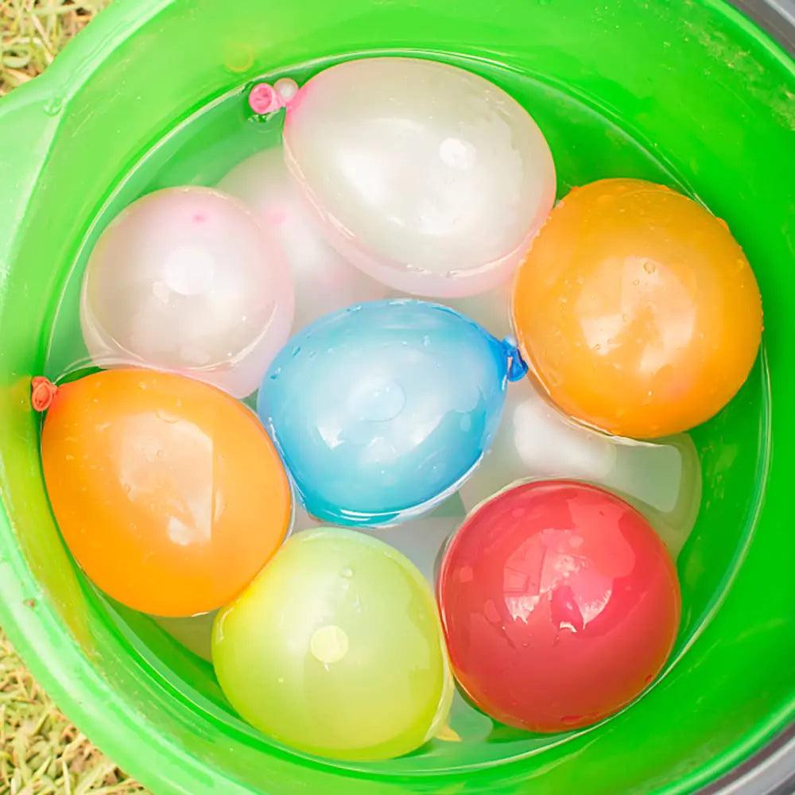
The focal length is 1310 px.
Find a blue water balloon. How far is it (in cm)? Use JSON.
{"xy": [384, 409], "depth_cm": 37.2}
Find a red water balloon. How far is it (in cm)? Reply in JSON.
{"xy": [556, 604], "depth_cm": 37.2}
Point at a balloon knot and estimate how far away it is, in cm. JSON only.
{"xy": [271, 95], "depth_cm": 41.4}
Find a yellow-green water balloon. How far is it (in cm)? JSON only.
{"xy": [336, 649], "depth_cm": 36.6}
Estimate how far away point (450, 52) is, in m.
0.428
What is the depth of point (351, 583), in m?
0.374
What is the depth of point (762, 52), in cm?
36.9
